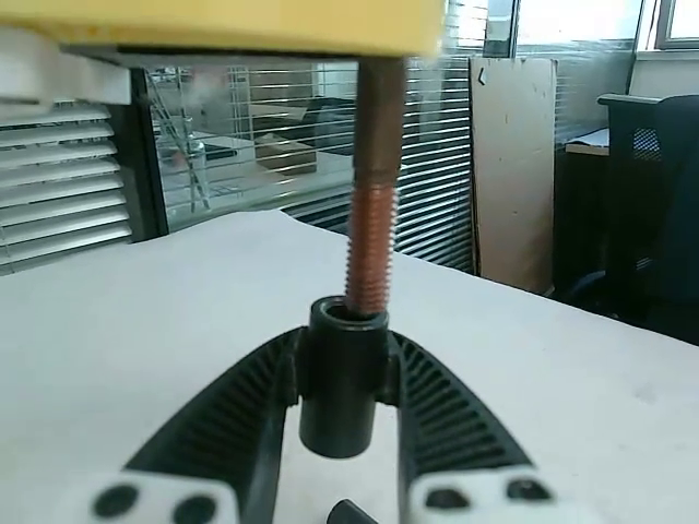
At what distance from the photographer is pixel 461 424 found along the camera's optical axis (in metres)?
0.094

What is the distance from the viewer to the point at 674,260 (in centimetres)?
59.4

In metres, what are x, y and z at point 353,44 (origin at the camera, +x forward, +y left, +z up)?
(0.074, 0.001, 0.033)

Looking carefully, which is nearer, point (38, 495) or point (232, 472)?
point (232, 472)

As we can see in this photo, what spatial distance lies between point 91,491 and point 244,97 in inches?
35.04

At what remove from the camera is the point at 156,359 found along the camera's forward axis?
0.428 metres

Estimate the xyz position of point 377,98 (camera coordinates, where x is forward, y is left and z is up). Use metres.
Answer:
(0.097, -0.004, 0.032)

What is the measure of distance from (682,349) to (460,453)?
45.8cm

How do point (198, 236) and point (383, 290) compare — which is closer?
point (383, 290)

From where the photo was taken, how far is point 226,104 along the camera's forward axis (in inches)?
34.00

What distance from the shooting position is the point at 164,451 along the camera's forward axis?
85mm

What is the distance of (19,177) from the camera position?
0.637m

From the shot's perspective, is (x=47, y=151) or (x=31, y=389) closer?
(x=31, y=389)

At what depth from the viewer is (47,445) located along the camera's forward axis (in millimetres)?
338

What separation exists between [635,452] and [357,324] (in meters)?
0.299

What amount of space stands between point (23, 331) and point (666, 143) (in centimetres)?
73.0

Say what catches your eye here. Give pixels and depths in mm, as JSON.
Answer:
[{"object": "black sleeve", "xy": [341, 382], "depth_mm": 122}]

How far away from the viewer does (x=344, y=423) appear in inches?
4.98
